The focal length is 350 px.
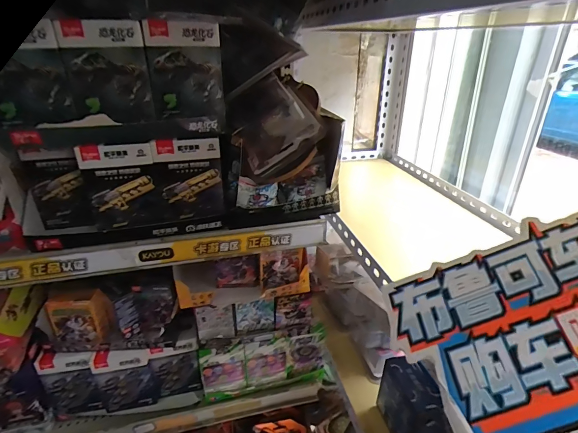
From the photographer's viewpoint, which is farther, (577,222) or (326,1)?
(326,1)

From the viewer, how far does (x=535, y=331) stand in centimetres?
19.6

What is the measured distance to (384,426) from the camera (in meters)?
0.557

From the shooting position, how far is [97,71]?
0.422 metres

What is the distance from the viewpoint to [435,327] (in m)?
0.212

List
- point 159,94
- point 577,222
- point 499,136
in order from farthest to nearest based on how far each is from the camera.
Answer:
1. point 499,136
2. point 159,94
3. point 577,222

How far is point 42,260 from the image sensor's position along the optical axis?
0.452 metres

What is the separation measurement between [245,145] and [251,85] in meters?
0.090

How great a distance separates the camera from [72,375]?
613 mm

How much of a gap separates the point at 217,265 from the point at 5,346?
0.335 metres

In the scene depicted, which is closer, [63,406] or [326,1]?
[326,1]

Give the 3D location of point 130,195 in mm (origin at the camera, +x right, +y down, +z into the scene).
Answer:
(-220, -29, 478)

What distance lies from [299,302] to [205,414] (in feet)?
0.955

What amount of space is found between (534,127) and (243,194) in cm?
69.0

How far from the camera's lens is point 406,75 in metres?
0.790

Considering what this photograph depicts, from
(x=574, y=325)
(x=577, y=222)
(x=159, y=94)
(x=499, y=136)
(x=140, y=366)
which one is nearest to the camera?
(x=574, y=325)

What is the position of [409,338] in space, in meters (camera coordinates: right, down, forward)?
(0.074, 0.075, 0.213)

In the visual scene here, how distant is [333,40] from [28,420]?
37.54 inches

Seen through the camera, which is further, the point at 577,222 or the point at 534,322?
the point at 577,222

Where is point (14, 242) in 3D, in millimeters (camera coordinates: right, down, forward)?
(-373, 36, 471)

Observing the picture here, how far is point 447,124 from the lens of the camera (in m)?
0.928

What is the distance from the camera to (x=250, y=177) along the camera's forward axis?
513 mm

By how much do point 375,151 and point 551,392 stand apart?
772 millimetres
